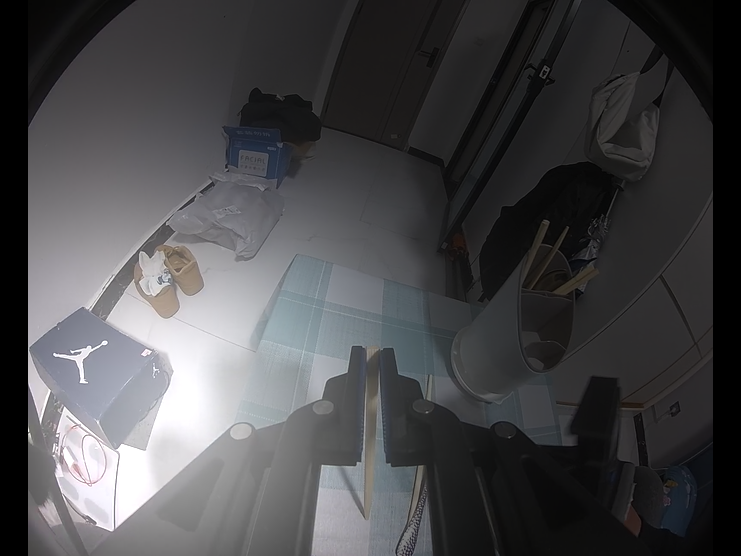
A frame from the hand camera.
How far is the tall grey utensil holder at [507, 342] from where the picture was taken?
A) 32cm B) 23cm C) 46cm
B
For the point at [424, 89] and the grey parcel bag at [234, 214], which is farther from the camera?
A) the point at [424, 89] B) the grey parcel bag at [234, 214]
A
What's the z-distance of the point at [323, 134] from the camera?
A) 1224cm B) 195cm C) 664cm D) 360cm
B
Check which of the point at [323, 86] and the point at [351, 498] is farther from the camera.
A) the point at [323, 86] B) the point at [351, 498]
A
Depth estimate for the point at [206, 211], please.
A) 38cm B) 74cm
B
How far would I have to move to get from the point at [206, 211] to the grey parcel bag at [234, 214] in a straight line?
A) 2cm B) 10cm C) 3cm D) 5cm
B
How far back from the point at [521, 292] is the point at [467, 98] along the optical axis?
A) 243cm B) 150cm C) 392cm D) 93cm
B
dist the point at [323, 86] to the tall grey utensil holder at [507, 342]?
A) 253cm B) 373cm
A
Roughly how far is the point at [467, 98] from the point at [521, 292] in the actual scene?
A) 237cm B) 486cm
A
